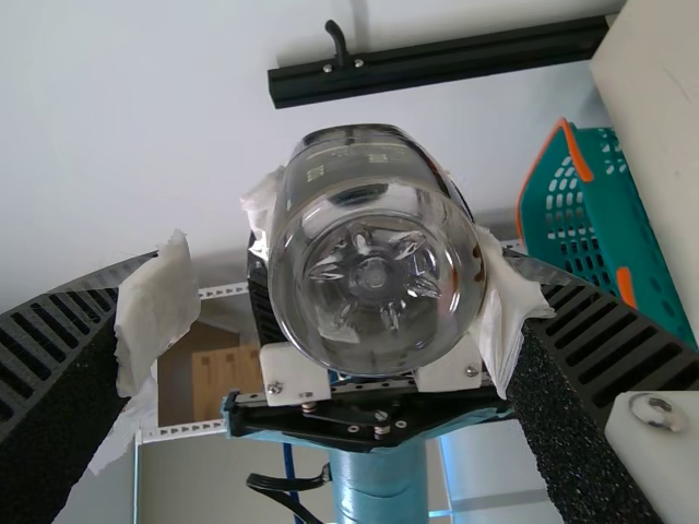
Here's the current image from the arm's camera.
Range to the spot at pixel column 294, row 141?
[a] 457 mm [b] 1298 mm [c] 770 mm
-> c
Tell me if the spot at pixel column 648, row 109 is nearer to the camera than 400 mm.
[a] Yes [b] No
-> b
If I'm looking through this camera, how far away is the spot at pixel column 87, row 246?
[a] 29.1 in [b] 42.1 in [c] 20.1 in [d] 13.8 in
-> b
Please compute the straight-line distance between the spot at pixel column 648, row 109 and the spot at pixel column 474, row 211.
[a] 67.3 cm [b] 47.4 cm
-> a
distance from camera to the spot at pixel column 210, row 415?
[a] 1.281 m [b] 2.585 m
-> a
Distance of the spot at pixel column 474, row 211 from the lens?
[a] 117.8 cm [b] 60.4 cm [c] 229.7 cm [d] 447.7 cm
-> a
